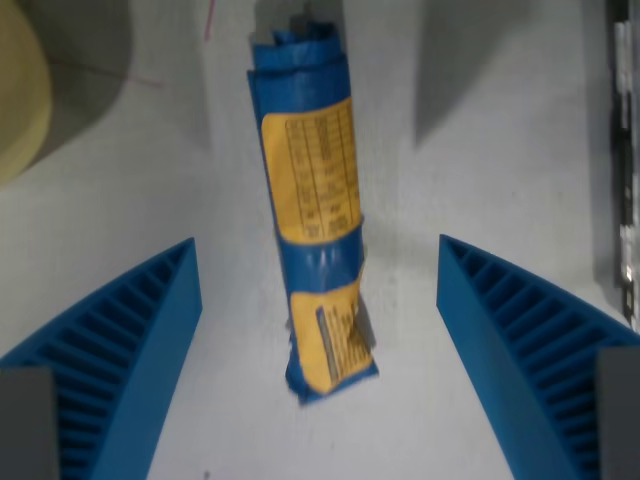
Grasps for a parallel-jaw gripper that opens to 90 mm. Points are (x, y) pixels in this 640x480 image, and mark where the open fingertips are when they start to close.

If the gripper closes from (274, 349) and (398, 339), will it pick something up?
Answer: No

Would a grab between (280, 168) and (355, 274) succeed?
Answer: No

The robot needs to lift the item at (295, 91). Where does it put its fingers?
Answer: [[252, 231], [387, 215]]

